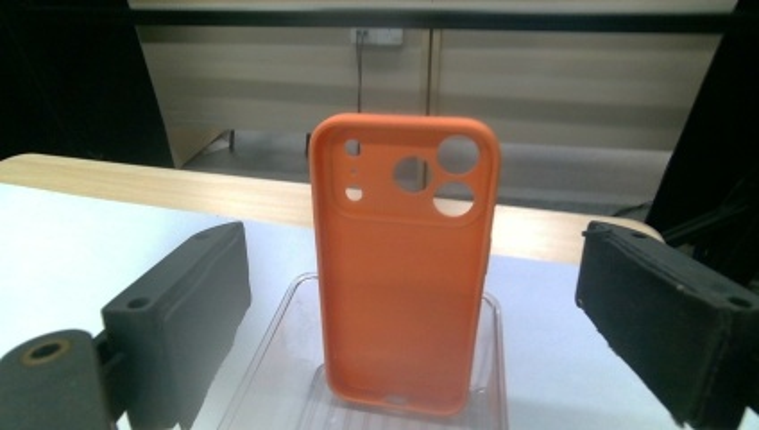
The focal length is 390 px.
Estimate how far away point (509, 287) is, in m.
0.282
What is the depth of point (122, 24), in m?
1.060
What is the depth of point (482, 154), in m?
0.149
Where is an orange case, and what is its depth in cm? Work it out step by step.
Pixel: (401, 253)
Opposite edges: (319, 259), (485, 268)
Size in pixels = √((485 - 319)² + (268 - 259)²) = 166 px
True size ≈ 7.4 cm
Distance from the camera = focal length · true size / size in pixels = 390 · 7.4 / 166 = 17.4 cm
